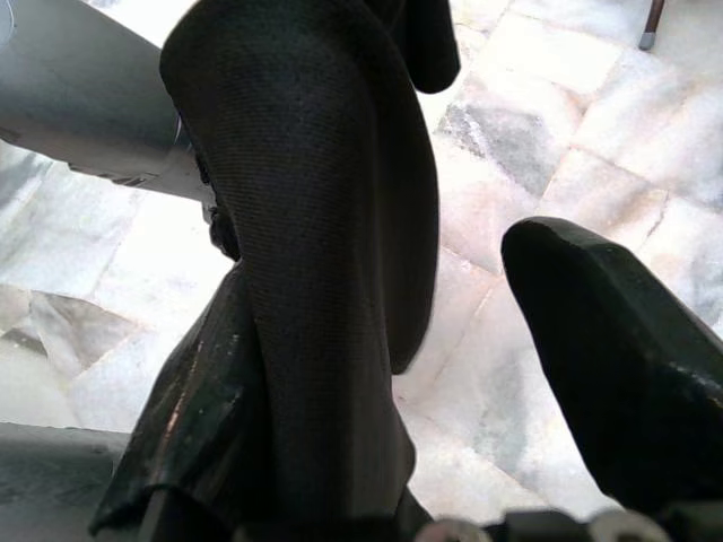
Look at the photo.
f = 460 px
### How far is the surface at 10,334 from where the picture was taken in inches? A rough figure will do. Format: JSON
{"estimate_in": 35}

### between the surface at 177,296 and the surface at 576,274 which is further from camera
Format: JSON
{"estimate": "surface at 177,296"}

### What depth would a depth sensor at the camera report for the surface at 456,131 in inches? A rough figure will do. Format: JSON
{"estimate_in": 35}

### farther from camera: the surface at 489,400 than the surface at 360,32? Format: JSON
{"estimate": true}

